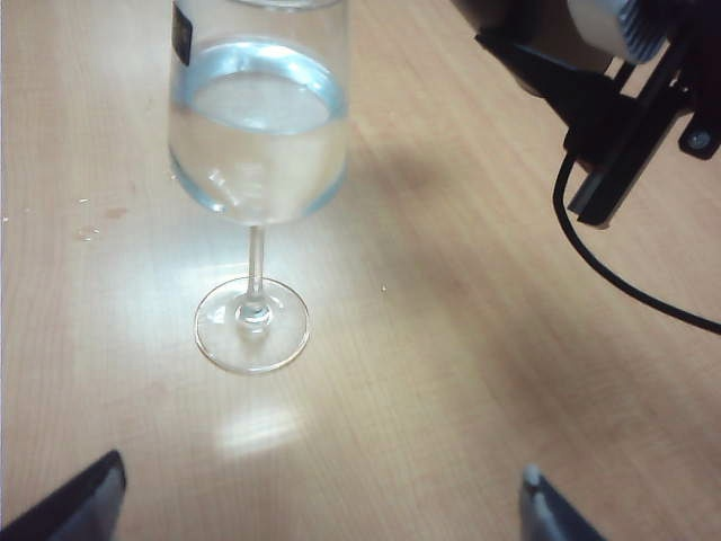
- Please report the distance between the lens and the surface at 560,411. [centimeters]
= 34.0
